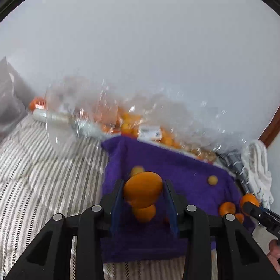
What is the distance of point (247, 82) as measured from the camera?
1.118ft

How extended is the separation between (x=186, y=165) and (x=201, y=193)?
7.7 centimetres

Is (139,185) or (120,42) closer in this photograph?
(139,185)

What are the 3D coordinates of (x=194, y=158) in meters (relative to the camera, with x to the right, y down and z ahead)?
(0.134, 0.045, 0.306)

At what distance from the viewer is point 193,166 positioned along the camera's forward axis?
1.007 feet

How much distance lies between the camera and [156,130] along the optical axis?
34.1 centimetres

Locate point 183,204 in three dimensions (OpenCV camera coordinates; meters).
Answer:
(0.029, 0.043, 0.079)

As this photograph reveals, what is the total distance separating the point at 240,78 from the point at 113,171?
50.0 centimetres

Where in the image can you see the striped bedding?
(27, 183)

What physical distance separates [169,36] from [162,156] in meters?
0.318

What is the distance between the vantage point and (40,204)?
0.126 metres

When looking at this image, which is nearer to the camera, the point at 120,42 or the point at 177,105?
the point at 120,42

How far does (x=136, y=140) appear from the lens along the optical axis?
26.6cm

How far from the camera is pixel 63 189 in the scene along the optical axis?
16.1 centimetres

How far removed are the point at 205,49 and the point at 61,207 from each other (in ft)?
1.599

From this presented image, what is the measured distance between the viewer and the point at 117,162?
0.201 meters

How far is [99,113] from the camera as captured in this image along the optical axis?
0.266 metres

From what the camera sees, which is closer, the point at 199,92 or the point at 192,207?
the point at 192,207
